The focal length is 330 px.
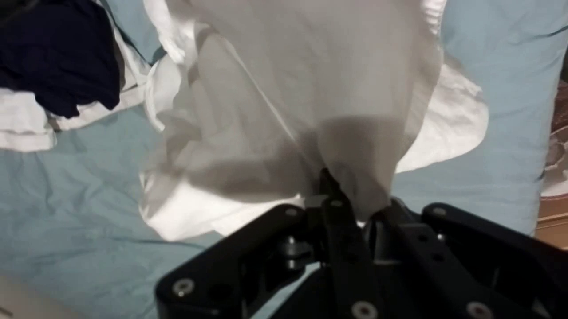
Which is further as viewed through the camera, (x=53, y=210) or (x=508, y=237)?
(x=53, y=210)

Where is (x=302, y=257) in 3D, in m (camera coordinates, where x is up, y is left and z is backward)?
(-0.037, -0.006, -0.125)

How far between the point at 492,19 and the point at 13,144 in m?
0.837

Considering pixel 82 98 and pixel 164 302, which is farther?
pixel 82 98

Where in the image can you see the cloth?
(284,88)

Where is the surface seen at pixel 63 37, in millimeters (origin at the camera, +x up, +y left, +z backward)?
(169, 305, -447)

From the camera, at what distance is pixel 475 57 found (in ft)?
1.805

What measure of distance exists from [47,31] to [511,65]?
72.2 cm

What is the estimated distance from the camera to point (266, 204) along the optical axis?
167mm

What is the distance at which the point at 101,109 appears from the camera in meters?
0.589

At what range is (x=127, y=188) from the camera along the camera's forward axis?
2.495 ft

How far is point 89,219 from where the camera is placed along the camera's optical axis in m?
0.833

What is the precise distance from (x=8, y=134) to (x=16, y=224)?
399mm

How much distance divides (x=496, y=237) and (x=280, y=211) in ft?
0.238

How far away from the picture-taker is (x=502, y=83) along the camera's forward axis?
1.911ft

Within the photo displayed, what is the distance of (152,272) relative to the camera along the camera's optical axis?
994 mm

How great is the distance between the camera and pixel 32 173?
72.7 cm

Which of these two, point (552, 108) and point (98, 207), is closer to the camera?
point (552, 108)
